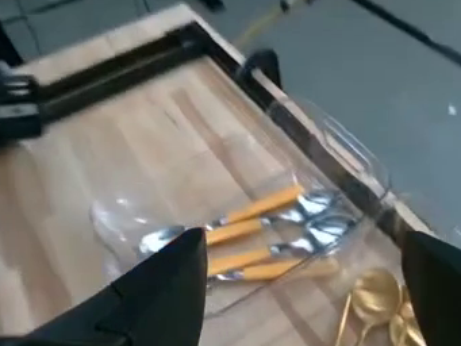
Query: How far does the gold spoon seen at (376, 293) sit from the gripper fingertips? Tell me briefly.
Result: roughly 34.1 cm
